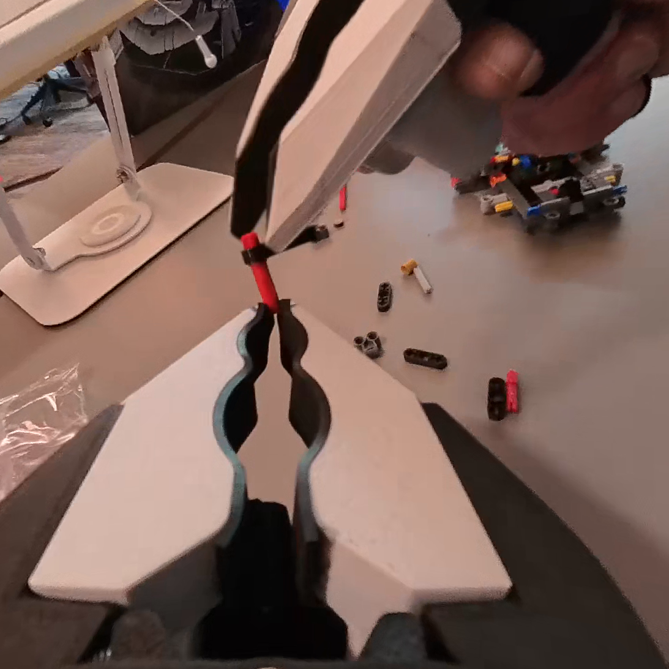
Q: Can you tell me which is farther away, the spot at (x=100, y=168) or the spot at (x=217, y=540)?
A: the spot at (x=100, y=168)
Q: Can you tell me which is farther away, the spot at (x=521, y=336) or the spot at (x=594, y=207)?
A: the spot at (x=594, y=207)
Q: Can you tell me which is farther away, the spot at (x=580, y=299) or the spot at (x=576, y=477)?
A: the spot at (x=580, y=299)
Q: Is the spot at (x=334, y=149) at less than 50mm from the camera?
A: no
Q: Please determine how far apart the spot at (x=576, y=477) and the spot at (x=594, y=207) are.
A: 178mm
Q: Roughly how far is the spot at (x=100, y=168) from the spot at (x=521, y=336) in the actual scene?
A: 557mm
